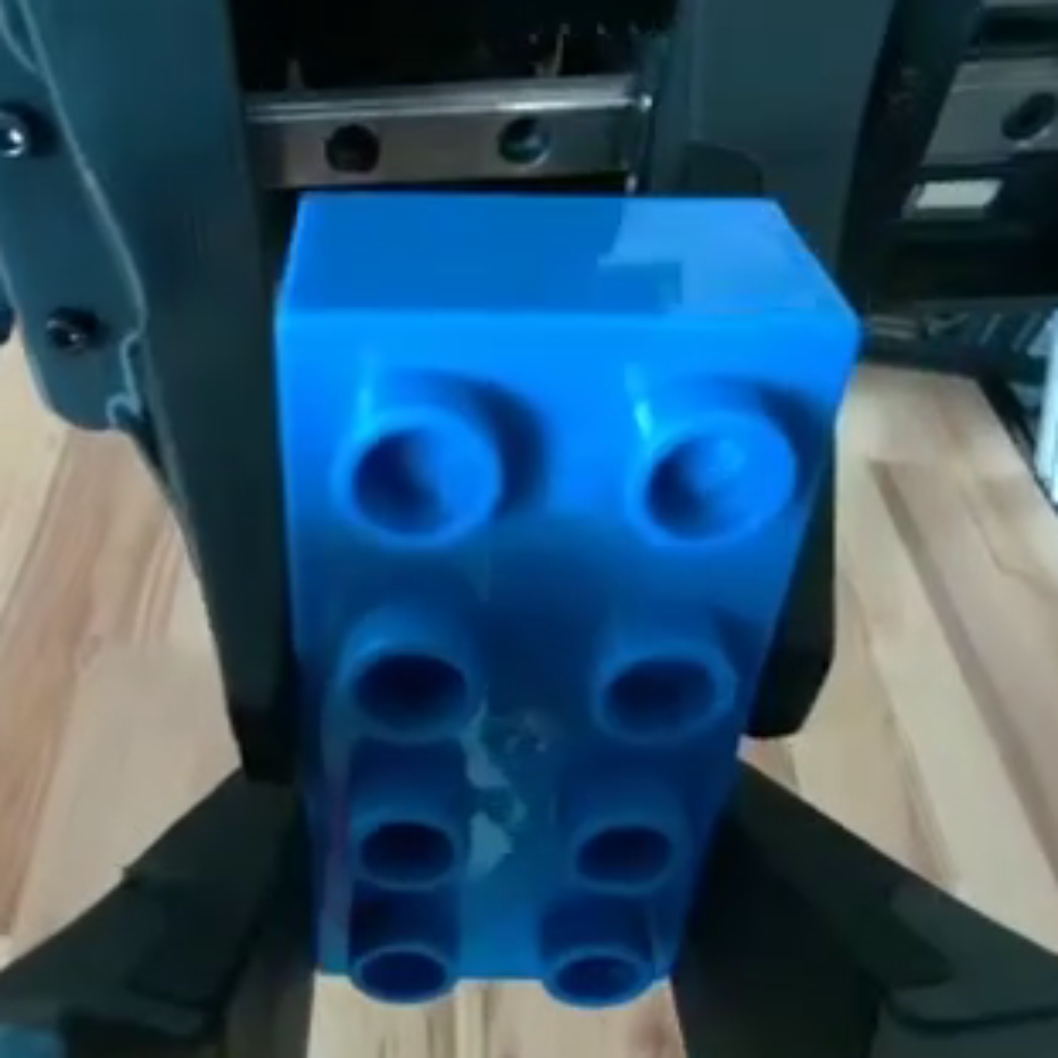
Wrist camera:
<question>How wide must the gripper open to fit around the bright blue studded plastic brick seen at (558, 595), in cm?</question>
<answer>Approximately 3.3 cm</answer>
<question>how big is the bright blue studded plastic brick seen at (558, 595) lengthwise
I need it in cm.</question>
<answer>Approximately 6.3 cm</answer>
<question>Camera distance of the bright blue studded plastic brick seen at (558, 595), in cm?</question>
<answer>Approximately 7.4 cm</answer>
